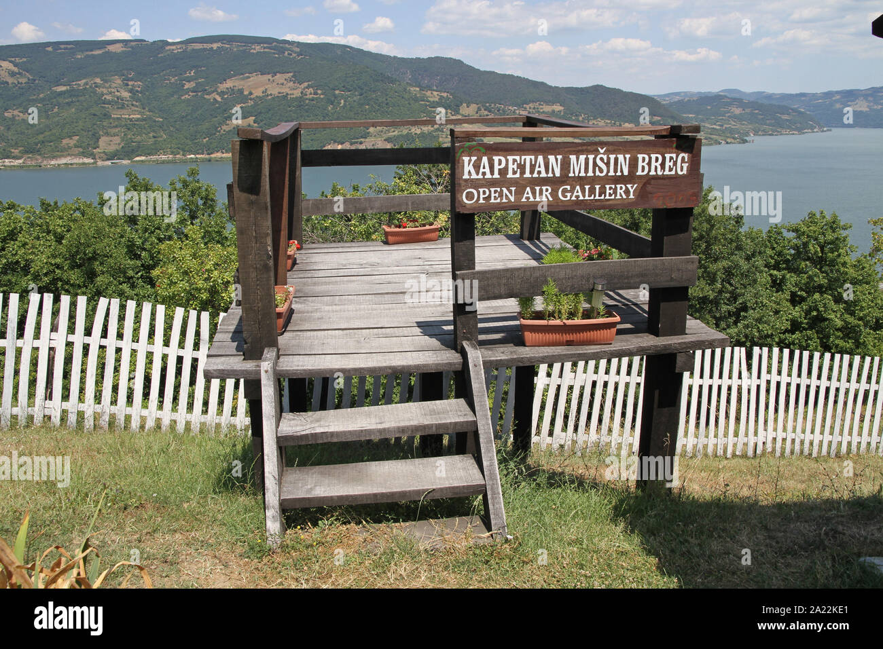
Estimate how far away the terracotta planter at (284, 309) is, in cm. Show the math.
Opposite edges: (279, 285), (280, 335)
Physical span ~ 37.6 cm
Apparent span = sqrt((280 - 279)**2 + (335 - 285)**2) = 50 px
Focal length ~ 660 px
Depth = focal length * physical span / apparent span = 660 * 37.6 / 50 = 496.3 cm
